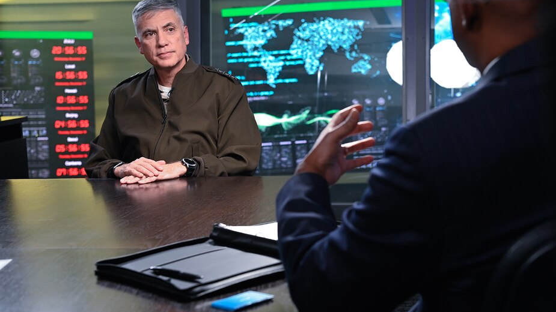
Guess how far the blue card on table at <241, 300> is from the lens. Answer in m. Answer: About 1.959 meters
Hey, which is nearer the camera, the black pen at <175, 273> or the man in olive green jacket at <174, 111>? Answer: The black pen
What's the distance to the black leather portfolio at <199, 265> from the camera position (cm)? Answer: About 209.8 centimeters
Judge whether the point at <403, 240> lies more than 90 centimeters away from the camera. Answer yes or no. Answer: Yes
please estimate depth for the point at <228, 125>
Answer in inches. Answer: About 138.4 inches
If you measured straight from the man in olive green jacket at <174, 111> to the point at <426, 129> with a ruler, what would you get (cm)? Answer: About 187.4 centimeters
